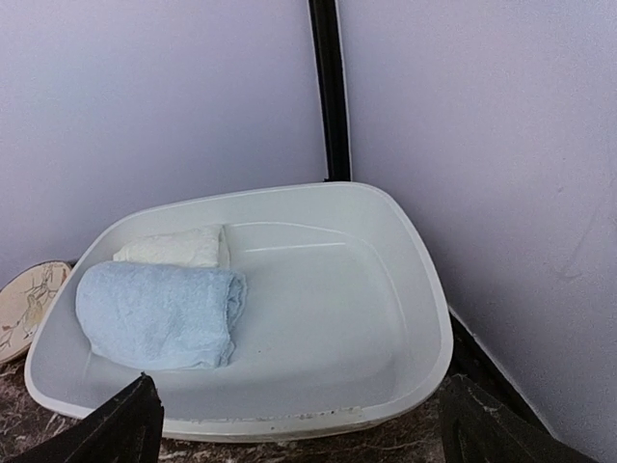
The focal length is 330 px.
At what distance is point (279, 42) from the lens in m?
0.429

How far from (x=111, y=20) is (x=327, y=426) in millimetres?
507

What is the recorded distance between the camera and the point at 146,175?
1.519 feet

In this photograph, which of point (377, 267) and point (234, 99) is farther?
point (234, 99)

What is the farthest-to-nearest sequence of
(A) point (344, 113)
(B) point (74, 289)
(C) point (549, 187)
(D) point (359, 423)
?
1. (A) point (344, 113)
2. (B) point (74, 289)
3. (C) point (549, 187)
4. (D) point (359, 423)

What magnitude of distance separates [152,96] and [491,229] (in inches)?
17.72

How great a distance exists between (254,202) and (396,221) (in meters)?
0.165

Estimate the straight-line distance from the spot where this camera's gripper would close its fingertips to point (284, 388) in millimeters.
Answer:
185

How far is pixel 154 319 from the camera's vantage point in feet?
0.894

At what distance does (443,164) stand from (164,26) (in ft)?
1.303

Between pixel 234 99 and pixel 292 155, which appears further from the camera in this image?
pixel 292 155

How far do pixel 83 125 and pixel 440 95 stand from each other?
46.3 cm

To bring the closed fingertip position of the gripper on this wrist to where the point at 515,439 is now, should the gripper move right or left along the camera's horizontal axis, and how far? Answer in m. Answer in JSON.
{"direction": "right", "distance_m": 0.049}

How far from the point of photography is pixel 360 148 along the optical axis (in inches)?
19.21

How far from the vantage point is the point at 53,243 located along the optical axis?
455 millimetres

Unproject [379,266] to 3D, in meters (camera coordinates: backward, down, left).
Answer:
(-0.353, 0.038, -0.087)

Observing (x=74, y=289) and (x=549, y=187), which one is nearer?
(x=549, y=187)

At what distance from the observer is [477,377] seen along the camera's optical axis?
10.32 inches

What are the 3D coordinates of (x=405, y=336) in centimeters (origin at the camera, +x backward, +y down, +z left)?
(-27.8, 9.4, -9.5)

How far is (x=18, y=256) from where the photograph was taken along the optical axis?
439 mm

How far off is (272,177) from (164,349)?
34.1 centimetres

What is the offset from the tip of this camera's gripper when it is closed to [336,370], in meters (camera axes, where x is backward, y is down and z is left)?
(-0.173, 0.067, -0.032)

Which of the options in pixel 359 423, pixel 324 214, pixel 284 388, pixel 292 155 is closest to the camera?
pixel 359 423

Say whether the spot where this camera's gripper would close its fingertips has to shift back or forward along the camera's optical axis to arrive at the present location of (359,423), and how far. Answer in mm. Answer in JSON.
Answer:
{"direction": "forward", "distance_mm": 69}

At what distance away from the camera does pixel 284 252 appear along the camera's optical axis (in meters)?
0.399

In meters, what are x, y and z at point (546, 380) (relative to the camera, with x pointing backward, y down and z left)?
(-0.219, 0.133, -0.222)

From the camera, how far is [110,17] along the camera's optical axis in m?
0.331
